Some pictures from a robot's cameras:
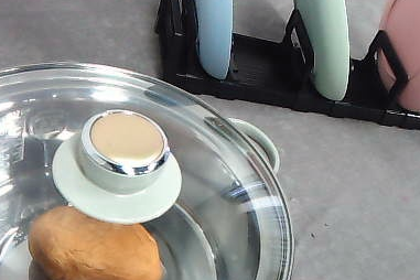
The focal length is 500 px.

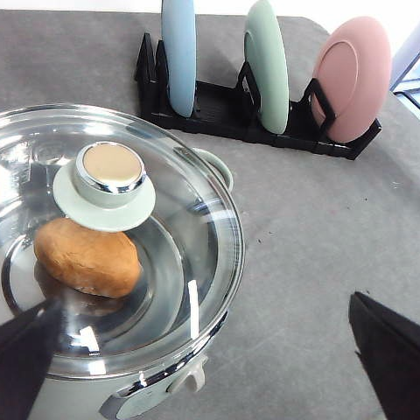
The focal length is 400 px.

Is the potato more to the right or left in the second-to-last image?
left

